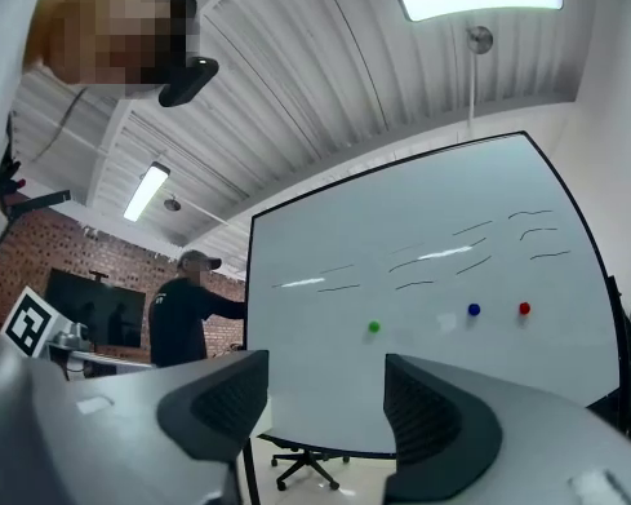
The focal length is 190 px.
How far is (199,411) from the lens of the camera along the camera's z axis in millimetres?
46

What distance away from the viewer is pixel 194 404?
0.046 m

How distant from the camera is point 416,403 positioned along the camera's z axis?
0.053 meters

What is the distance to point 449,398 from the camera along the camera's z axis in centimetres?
4.2

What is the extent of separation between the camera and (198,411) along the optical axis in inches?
1.79

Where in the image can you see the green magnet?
[374,327]
